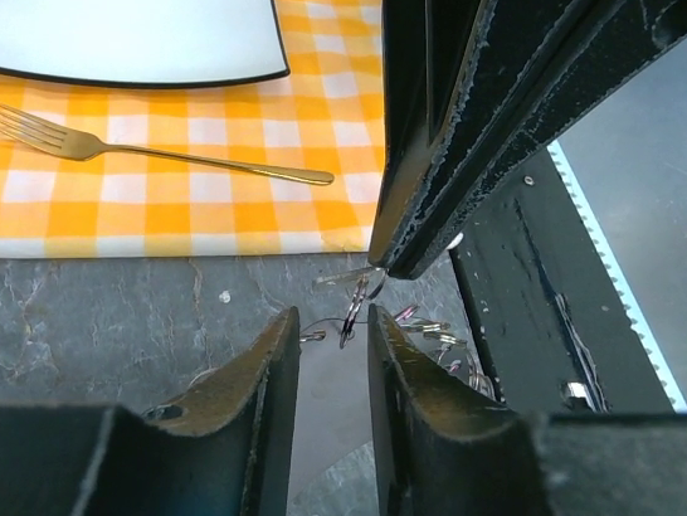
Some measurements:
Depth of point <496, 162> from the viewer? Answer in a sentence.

It's roughly 104mm from the lens.

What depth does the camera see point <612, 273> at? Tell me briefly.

About 356mm from the camera.

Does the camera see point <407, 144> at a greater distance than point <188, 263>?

no

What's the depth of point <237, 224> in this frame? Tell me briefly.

Close to 302mm.

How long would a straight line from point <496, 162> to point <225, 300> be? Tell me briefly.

Around 211mm, point to point.

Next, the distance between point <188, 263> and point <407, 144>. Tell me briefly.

roughly 198mm

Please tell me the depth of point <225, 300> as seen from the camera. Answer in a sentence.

It's roughly 284mm from the lens.

